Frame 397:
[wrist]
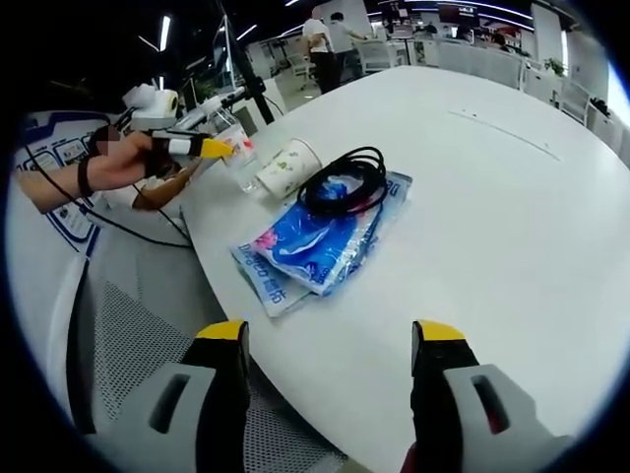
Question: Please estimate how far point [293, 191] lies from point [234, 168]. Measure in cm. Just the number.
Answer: 10.2

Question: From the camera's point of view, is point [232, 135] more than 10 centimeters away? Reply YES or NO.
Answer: YES.

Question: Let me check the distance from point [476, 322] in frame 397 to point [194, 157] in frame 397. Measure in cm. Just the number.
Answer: 38.7

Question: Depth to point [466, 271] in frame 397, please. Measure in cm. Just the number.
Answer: 16.5

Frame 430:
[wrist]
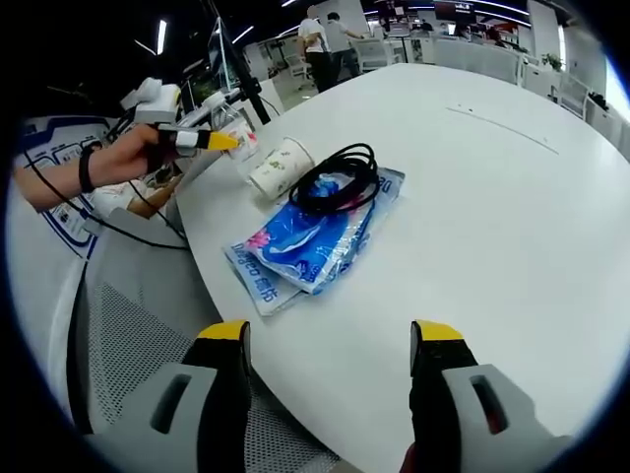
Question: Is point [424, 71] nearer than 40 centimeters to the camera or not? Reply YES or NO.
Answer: NO.

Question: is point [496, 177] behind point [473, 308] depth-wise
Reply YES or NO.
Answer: YES.

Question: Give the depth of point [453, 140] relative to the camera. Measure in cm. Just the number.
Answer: 27.6

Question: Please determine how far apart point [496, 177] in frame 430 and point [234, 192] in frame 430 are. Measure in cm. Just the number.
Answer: 43.1

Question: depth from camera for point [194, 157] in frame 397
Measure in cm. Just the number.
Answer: 24.2

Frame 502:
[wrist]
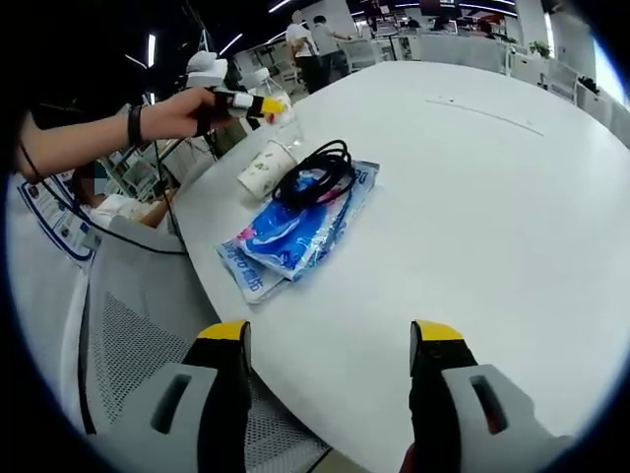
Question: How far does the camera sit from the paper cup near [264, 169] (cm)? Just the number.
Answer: 28.5

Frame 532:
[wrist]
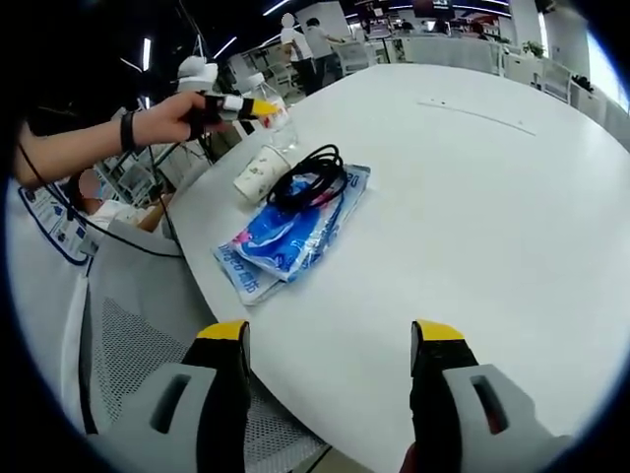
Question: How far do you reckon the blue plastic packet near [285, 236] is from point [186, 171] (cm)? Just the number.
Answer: 173.5

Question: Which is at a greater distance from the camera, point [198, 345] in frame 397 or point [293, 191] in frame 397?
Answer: point [293, 191] in frame 397

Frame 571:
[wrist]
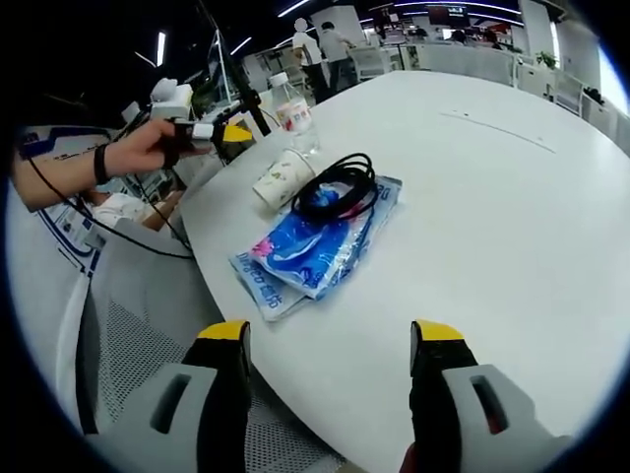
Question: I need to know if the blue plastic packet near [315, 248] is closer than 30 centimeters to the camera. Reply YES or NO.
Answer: YES.

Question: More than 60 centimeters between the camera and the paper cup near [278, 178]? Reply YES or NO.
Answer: NO.

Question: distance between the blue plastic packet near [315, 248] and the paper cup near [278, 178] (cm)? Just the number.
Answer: 12.6

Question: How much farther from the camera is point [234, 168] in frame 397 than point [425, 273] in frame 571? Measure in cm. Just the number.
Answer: 11.2

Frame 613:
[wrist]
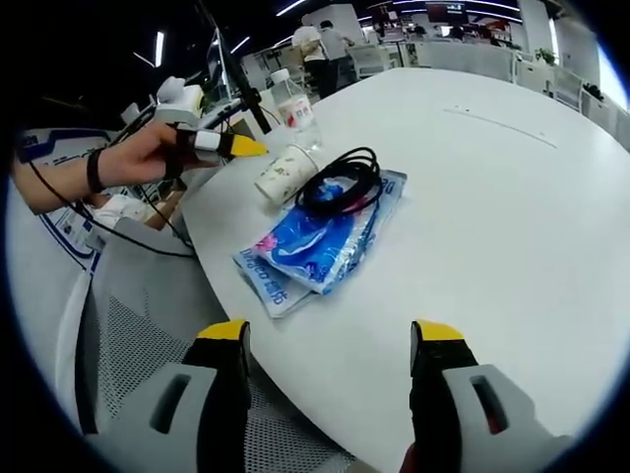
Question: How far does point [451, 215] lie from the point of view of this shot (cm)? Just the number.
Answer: 20.2

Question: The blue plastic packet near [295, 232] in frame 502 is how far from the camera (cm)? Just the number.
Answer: 22.2

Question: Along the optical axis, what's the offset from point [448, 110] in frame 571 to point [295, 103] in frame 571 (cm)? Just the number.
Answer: -6.3

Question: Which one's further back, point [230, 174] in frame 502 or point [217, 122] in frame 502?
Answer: point [230, 174] in frame 502

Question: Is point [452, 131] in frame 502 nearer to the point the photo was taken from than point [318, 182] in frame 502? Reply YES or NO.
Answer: NO.

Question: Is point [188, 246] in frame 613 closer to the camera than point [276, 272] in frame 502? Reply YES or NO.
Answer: NO.

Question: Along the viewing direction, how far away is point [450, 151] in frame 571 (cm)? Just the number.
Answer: 28.0

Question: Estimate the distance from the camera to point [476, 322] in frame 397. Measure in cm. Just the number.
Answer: 13.3

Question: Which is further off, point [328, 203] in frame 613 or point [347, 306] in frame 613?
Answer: point [328, 203] in frame 613

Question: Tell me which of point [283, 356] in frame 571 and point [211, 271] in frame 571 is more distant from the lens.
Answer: point [211, 271] in frame 571

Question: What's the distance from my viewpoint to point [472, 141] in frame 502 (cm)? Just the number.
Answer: 24.7

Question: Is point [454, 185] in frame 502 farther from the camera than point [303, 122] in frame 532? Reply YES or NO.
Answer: NO.

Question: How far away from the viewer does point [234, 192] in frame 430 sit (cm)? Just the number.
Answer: 35.6

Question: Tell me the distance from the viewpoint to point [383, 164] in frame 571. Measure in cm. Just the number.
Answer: 30.6

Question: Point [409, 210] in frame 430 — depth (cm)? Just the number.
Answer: 22.1

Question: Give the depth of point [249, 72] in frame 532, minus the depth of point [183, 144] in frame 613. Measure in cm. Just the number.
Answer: 345.9

